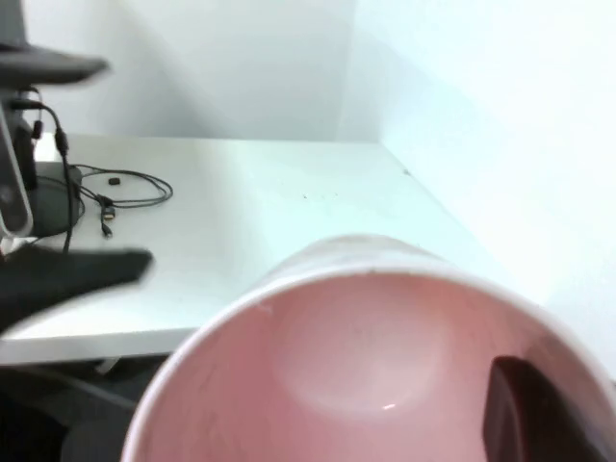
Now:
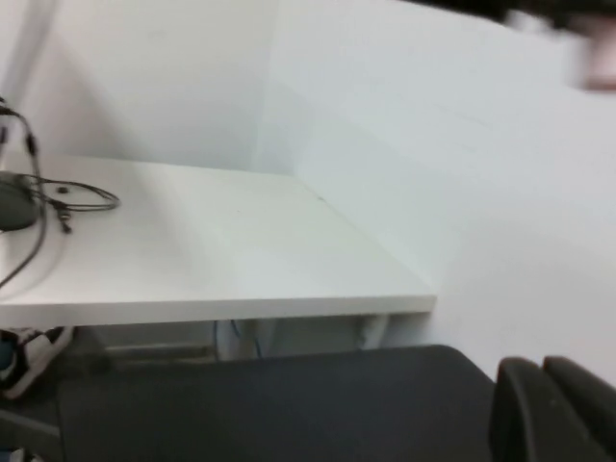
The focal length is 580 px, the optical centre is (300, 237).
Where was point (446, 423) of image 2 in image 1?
out of view
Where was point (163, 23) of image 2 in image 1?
out of view
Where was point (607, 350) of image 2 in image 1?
out of view
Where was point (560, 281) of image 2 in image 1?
out of view
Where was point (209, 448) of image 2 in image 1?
out of view
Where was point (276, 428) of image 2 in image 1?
out of view
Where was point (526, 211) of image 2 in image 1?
out of view
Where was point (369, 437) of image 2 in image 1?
out of view
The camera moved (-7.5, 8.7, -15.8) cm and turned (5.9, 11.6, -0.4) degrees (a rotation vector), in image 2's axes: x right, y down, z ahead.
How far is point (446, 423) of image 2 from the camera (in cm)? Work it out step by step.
Same point in image 1: out of view, so can't triangulate
Depth by eye ≈ 72.1 cm
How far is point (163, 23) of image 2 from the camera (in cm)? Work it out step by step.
Same point in image 1: out of view, so can't triangulate
Depth by eye ≈ 144.5 cm
